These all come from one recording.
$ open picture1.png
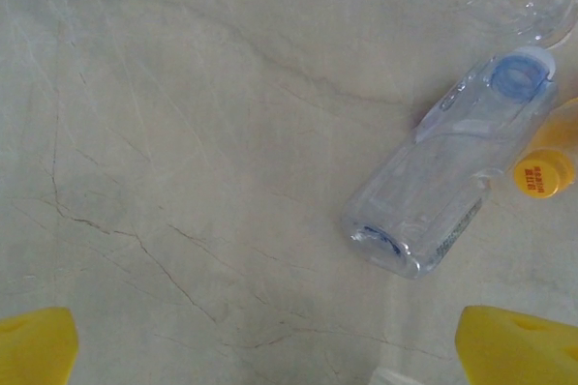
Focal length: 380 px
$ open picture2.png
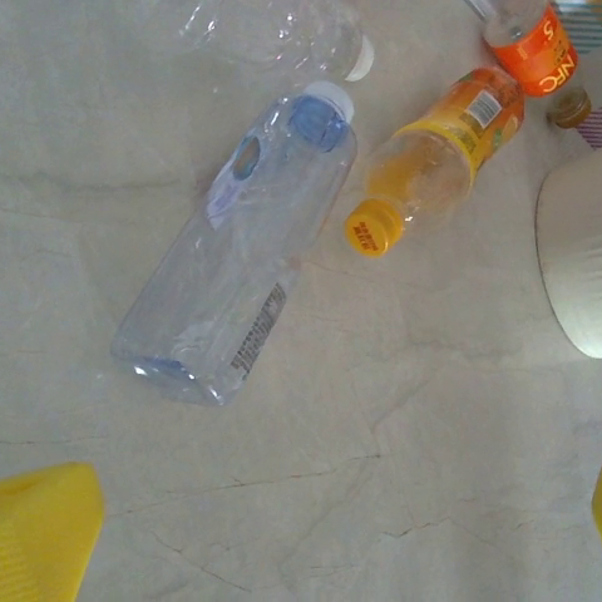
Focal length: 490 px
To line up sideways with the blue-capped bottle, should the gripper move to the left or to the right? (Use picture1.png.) Right
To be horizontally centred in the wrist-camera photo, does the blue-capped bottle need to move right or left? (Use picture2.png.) Right
